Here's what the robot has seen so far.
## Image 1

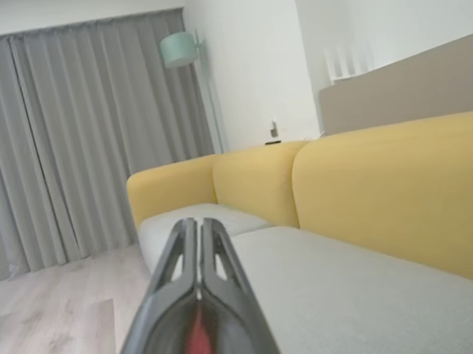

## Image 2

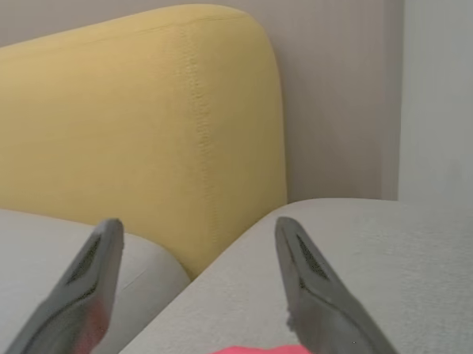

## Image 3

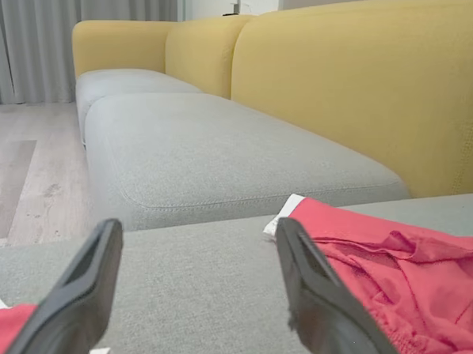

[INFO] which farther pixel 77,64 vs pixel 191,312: Pixel 77,64
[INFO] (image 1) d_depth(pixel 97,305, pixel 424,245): 1.02 metres
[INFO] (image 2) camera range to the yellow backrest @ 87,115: 0.64 metres
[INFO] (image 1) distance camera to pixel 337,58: 1.89 metres
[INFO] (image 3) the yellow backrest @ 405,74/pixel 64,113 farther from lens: Pixel 64,113
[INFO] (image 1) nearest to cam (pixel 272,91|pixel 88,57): Pixel 272,91
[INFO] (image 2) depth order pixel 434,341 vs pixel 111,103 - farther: Pixel 111,103
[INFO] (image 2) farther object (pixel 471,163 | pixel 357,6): Pixel 471,163
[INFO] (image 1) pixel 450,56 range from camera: 1.22 metres
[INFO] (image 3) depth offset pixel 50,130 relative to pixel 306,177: 1.63 metres
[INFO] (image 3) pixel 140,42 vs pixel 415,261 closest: Pixel 415,261
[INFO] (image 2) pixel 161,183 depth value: 0.61 metres
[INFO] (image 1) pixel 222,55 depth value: 2.93 metres
